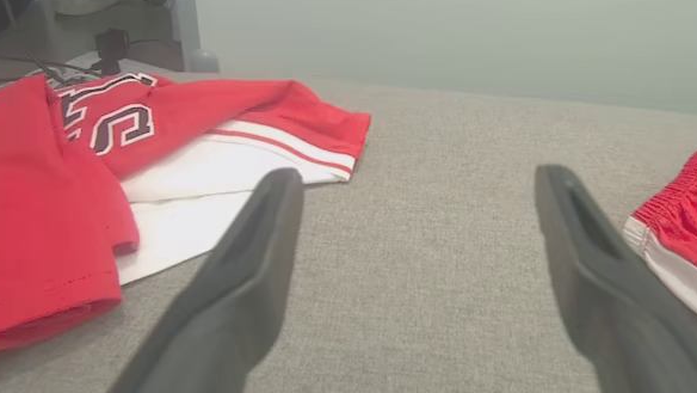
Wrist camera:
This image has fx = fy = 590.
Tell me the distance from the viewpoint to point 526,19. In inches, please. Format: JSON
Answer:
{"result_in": 28.7}
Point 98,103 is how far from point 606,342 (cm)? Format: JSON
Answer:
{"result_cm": 34.6}
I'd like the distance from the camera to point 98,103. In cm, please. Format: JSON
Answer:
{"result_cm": 35.9}
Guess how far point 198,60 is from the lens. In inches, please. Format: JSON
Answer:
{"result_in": 33.9}
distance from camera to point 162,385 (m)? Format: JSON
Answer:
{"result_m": 0.070}
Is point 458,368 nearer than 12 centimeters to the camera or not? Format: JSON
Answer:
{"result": false}
